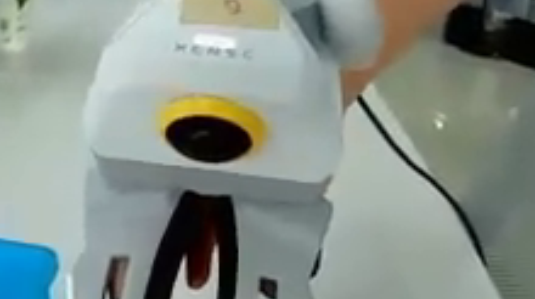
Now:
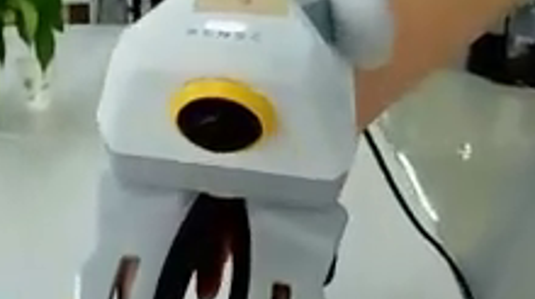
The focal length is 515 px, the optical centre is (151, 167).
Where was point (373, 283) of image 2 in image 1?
[368, 222]
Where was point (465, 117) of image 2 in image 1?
[443, 86]
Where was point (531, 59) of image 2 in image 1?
[508, 32]
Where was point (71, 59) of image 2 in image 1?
[47, 8]
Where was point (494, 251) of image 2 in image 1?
[497, 192]
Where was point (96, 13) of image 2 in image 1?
out of view
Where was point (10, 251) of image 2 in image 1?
out of view
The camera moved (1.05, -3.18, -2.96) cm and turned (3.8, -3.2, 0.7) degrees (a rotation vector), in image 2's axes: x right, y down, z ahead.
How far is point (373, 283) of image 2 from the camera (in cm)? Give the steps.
In image 1: (368, 222)
Lens distortion: too large to triangulate
Depth by eye ≈ 38.8 cm
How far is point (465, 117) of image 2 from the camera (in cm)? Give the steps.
In image 1: (443, 86)
Lens distortion: too large to triangulate
Depth by eye ≈ 359.9 cm
